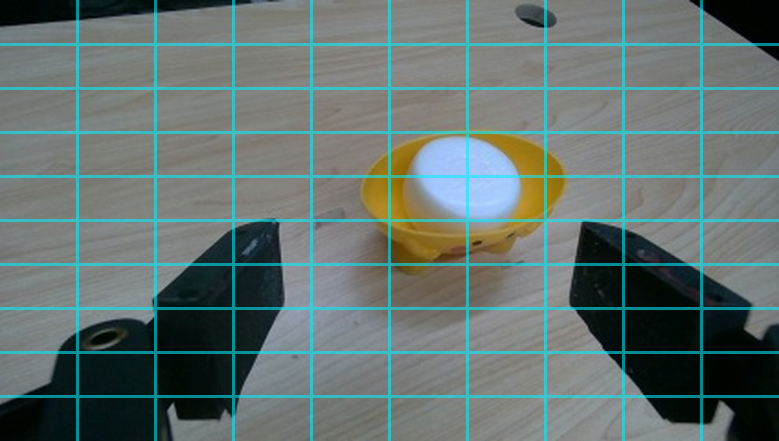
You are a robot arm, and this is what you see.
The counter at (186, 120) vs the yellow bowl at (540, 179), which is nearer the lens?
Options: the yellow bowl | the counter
the yellow bowl
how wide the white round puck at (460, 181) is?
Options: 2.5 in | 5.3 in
2.5 in
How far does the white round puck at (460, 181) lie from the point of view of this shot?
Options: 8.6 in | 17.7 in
8.6 in
